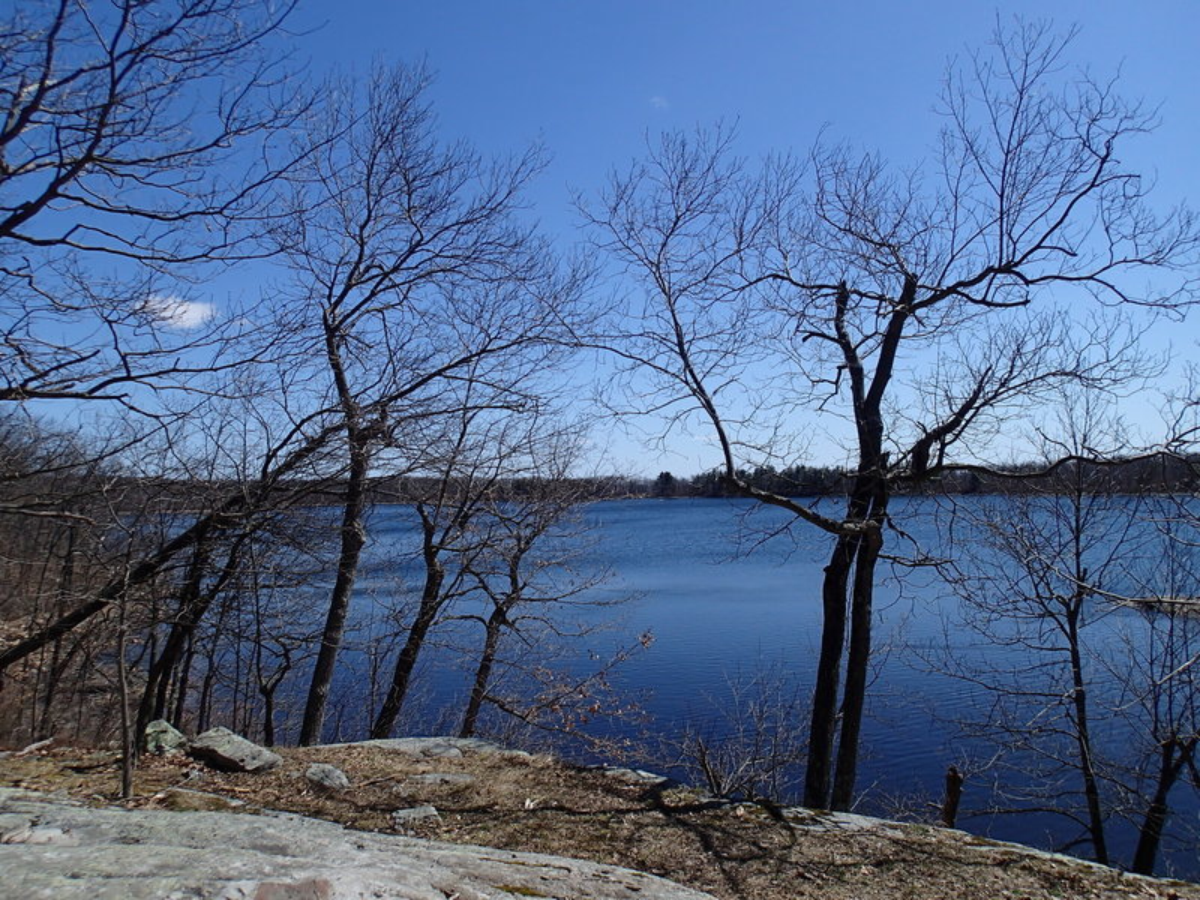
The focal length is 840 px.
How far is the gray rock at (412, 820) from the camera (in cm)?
553.9
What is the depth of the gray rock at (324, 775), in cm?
632.8
